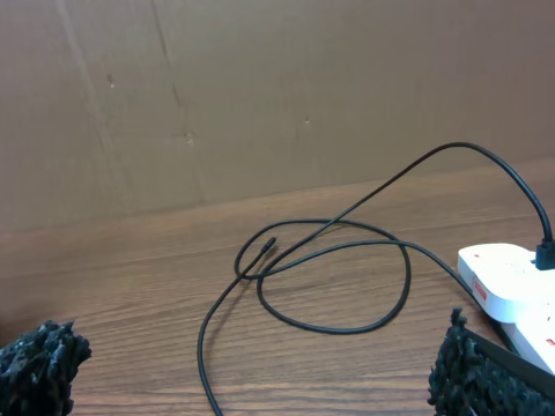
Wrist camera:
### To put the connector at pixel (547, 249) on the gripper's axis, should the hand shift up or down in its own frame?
Down

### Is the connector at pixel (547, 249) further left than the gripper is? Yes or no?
No

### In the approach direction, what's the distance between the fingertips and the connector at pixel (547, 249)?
~17.1cm

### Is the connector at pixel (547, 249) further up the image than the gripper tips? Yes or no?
Yes

